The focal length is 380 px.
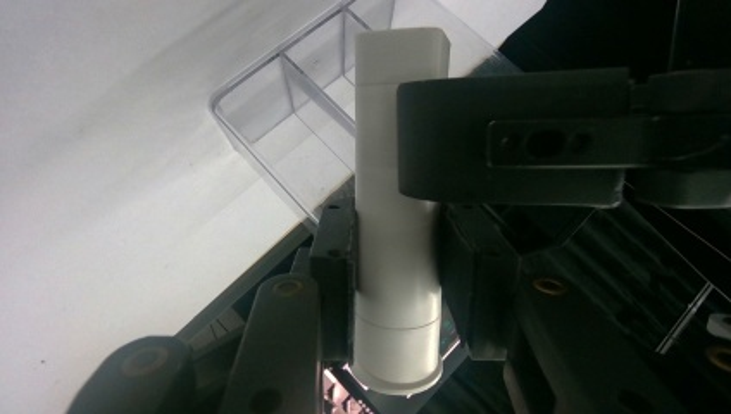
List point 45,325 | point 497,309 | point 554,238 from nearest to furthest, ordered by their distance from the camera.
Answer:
point 497,309, point 45,325, point 554,238

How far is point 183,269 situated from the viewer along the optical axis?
0.934ft

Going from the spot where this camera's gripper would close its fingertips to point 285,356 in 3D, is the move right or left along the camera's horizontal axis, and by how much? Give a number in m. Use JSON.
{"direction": "left", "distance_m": 0.020}

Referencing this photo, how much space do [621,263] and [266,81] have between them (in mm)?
3478

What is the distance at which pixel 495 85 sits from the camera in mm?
49

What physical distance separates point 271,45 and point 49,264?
14.4 centimetres

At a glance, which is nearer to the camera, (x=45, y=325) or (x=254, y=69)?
(x=254, y=69)

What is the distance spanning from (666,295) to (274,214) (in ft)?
11.68

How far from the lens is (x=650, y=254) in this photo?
290.3cm

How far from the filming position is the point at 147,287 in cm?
26.2

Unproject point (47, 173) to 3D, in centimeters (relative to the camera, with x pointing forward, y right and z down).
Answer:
(13.6, -11.6, -1.2)

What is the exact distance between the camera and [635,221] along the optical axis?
9.617 ft

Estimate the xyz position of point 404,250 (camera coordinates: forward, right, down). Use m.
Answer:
(0.084, 0.009, 0.010)

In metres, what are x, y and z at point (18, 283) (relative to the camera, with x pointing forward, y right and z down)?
(0.166, -0.155, 0.035)

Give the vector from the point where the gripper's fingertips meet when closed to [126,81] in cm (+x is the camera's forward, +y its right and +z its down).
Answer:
(2.0, -9.3, -5.1)

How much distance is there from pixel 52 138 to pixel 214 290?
10.75 inches

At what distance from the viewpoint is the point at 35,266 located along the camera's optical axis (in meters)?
0.17

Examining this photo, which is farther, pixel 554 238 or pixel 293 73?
pixel 554 238

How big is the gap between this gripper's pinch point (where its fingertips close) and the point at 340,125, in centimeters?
7.3

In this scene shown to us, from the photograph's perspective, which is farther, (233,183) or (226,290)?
(226,290)

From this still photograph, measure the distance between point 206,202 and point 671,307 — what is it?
367.6 cm

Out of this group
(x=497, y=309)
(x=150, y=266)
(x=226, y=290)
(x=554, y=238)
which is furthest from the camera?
(x=554, y=238)

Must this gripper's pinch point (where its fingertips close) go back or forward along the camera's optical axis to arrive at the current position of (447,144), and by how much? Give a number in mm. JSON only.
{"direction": "back", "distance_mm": 59}

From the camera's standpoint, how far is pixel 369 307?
9.0cm

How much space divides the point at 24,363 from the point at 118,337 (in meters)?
0.07

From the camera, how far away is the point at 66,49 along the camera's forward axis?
11.0cm

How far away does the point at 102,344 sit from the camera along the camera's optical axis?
27.4cm
